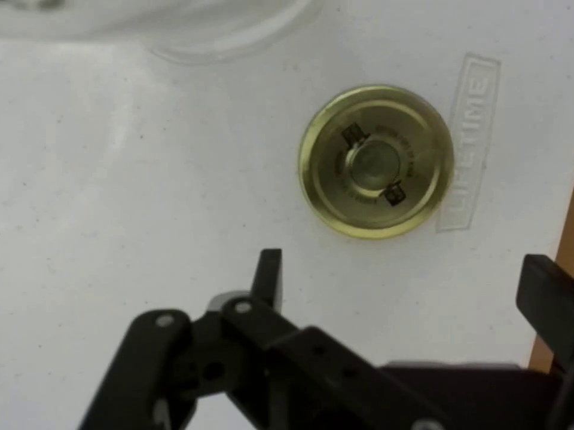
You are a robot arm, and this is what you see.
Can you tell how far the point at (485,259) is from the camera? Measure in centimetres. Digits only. 20.1
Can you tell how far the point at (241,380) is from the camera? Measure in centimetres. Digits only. 11.6
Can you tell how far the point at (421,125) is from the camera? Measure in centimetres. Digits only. 18.1
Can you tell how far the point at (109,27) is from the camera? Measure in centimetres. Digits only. 18.6
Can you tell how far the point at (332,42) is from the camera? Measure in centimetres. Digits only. 18.0
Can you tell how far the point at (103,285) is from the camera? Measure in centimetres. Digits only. 22.0
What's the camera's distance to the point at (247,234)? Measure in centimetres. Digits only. 20.7
